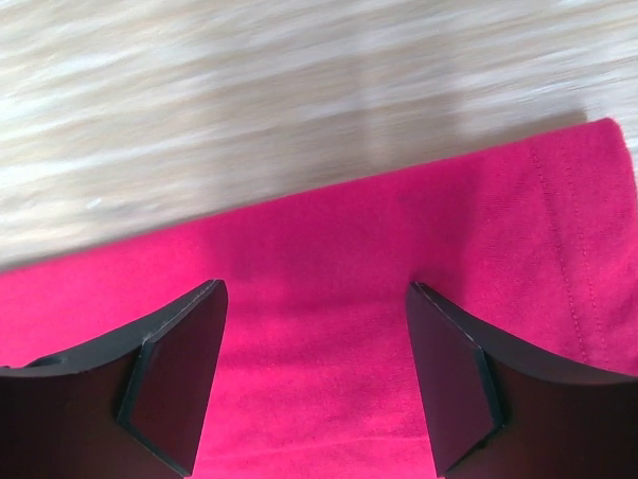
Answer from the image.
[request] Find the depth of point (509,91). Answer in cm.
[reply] 12.6 cm, roughly.
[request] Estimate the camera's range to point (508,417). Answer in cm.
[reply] It's 7.0 cm away.
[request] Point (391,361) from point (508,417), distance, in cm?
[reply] About 8.9 cm apart.
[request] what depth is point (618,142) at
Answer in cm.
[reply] 12.2 cm or so.
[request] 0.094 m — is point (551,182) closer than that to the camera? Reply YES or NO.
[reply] NO
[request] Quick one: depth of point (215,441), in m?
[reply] Roughly 0.179 m from the viewpoint.
